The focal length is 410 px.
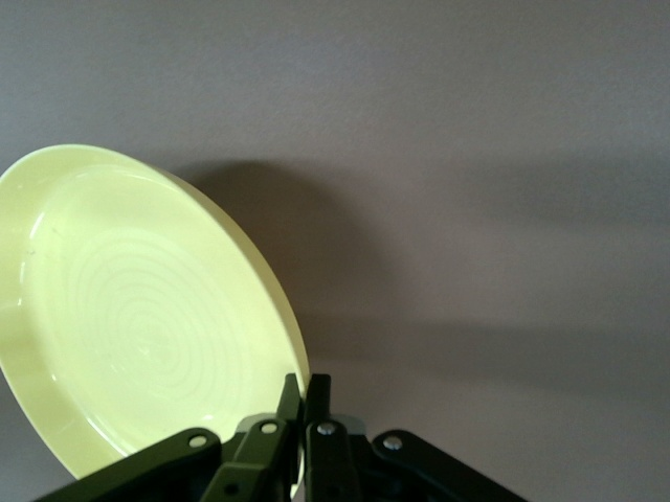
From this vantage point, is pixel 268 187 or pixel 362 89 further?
pixel 268 187

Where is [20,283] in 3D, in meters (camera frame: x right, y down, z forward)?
(-0.166, 0.016, 0.209)

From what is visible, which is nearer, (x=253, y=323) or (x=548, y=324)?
(x=253, y=323)

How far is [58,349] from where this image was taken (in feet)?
0.722

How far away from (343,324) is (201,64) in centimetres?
15.3

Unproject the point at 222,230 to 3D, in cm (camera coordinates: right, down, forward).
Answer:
(-4.1, -0.8, 14.5)

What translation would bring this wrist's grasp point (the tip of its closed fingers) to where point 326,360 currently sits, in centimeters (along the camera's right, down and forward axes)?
(0.4, 0.2, 6.7)

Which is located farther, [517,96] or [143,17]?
[143,17]

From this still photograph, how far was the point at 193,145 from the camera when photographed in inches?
8.44

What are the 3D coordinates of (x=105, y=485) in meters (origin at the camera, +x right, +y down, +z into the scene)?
(-0.054, 0.055, 0.094)

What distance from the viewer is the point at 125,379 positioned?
0.215m

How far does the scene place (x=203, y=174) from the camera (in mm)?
217

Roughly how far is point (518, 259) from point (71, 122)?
252 millimetres

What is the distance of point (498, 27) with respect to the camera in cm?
16.9

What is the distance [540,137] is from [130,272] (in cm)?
19.7

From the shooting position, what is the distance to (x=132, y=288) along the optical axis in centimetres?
19.3

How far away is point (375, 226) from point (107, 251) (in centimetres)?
12.9

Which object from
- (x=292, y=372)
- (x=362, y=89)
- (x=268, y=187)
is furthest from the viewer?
(x=268, y=187)

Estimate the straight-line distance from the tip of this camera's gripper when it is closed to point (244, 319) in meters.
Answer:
0.044

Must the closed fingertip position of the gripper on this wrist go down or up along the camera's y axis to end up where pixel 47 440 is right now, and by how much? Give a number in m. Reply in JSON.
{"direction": "down", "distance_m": 0.040}

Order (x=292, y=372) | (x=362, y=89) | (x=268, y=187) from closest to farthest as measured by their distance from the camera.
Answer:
(x=292, y=372), (x=362, y=89), (x=268, y=187)

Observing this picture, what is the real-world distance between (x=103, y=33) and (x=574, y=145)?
23.8 cm

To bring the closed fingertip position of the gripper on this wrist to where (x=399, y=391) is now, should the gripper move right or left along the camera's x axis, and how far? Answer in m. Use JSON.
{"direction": "right", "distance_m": 0.045}

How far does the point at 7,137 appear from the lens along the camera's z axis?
0.240 m

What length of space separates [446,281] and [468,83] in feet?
0.306

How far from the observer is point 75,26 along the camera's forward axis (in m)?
0.211

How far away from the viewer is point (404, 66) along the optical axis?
0.595 feet
